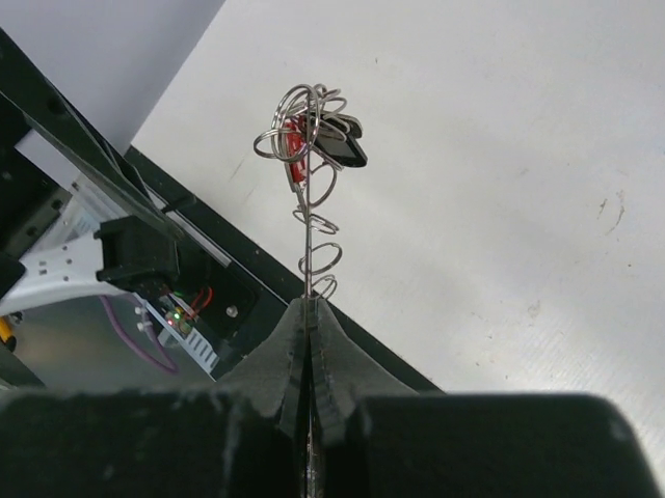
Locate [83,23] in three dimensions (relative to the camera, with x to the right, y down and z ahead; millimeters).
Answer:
(-338, -306, 590)

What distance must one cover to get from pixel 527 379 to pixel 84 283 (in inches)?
17.70

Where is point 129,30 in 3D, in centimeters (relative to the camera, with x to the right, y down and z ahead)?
(-29.7, -32.0, 64.0)

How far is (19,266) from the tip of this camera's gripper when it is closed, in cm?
18.8

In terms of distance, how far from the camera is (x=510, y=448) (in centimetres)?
3.1

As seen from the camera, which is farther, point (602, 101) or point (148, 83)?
point (148, 83)

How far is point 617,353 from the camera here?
0.40m

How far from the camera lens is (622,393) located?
1.288 feet

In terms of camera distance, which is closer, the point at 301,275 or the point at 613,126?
the point at 613,126

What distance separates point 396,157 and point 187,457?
1.672 ft

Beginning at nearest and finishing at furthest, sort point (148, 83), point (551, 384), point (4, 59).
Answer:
point (4, 59) → point (551, 384) → point (148, 83)

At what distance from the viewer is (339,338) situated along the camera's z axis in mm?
104

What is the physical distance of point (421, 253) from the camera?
1.583 ft

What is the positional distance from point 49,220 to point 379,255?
12.98 inches

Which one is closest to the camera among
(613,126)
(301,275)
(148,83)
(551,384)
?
(551,384)

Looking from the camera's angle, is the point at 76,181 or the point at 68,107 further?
the point at 76,181

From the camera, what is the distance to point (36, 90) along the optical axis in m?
0.20

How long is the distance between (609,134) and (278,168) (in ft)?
1.18

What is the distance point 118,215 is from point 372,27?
0.45 meters

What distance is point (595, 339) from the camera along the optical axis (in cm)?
40.8

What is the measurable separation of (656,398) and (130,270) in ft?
1.64

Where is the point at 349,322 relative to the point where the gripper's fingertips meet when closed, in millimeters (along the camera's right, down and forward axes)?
(26, 62, 347)

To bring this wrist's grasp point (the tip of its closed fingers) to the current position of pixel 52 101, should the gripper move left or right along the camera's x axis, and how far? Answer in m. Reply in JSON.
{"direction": "left", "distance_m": 0.125}

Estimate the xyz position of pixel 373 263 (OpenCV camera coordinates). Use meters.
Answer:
(0.045, 0.016, 0.499)

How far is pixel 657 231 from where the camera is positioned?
0.41m

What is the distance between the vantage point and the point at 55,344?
653 mm

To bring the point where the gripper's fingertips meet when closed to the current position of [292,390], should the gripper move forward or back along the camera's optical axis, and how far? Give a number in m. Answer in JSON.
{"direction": "back", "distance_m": 0.071}
